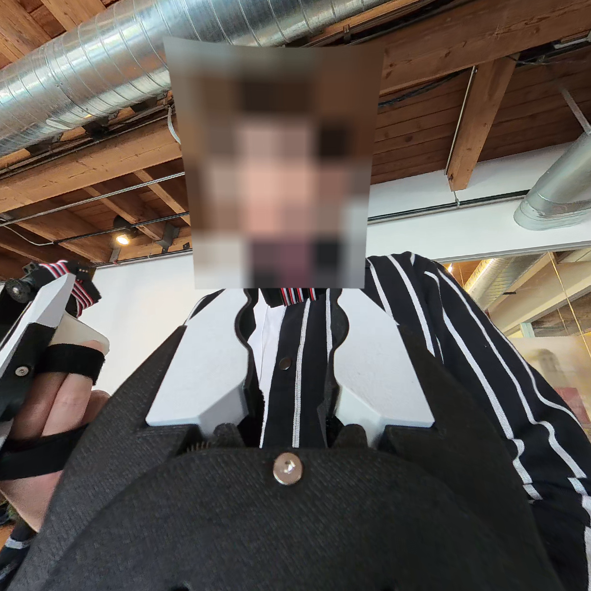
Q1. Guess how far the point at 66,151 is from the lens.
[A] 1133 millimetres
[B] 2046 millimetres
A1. [B] 2046 millimetres

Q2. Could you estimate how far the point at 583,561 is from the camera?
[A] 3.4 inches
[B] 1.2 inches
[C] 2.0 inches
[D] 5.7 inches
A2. [D] 5.7 inches

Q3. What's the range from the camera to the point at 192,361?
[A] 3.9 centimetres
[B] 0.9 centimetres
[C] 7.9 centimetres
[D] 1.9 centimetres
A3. [C] 7.9 centimetres

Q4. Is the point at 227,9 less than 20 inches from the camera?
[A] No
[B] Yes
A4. [A] No

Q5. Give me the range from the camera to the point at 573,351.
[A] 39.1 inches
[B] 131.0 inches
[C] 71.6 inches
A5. [C] 71.6 inches

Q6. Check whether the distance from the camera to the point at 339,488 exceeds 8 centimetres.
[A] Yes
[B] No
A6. [B] No

